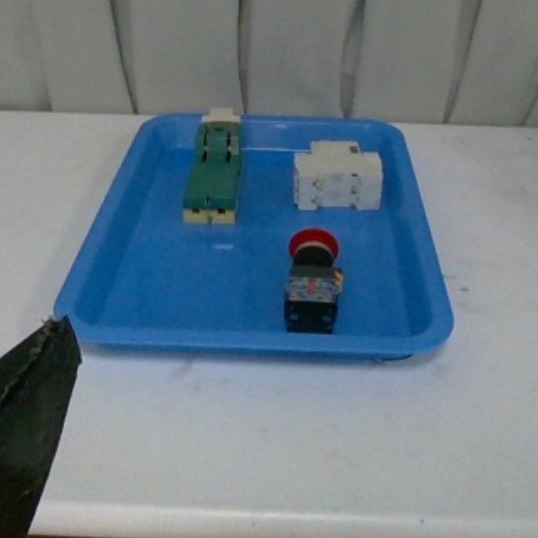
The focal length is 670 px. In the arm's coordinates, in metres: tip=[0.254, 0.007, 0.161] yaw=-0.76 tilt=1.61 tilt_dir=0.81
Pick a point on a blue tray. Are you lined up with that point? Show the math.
Blue tray: at (155, 281)
Where the gripper would land if it went straight down: below the picture
Gap right in the picture: about -0.095 m
Gap up in the picture: about 0.342 m
Picture right, in the arm's axes = (cos(yaw), sin(yaw)) = (cos(-0.76), sin(-0.76)) = (0.725, -0.689)
Picture up, in the arm's axes = (-sin(yaw), cos(yaw)) = (0.689, 0.725)
Move = gap right * picture right + gap up * picture up = -0.095 * (0.725, -0.689) + 0.342 * (0.689, 0.725) = (0.167, 0.313) m
Target = tip + move = (0.254, 0.007) + (0.167, 0.313) = (0.421, 0.320) m
Distance to move = sqrt(0.167^2 + 0.313^2) = 0.355 m
Lined up (within 0.02 m)? 0.355 >= 0.02, so no
